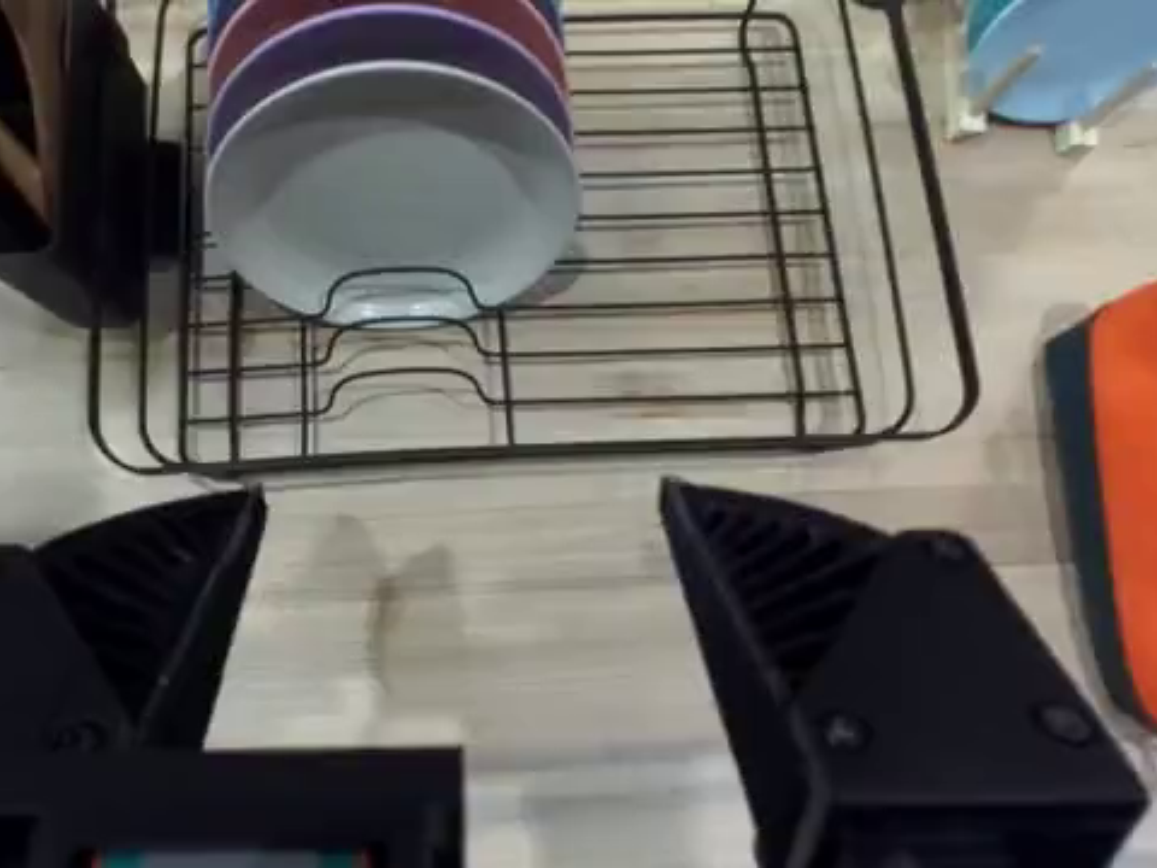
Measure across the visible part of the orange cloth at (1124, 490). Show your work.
Real size ~ 21.4 cm
Endpoints: (1124, 295), (1124, 712)
Apparent size = 712 - 295 = 417 px
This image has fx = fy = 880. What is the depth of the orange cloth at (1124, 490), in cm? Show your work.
Depth = focal length * real size / apparent size = 880 * 21.4 / 417 = 45.2 cm
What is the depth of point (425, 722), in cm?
44.4
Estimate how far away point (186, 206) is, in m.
0.49
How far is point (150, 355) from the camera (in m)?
0.49
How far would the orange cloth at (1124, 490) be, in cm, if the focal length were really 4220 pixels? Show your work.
Depth = focal length * real size / apparent size = 4220 * 21.4 / 417 = 216.6 cm
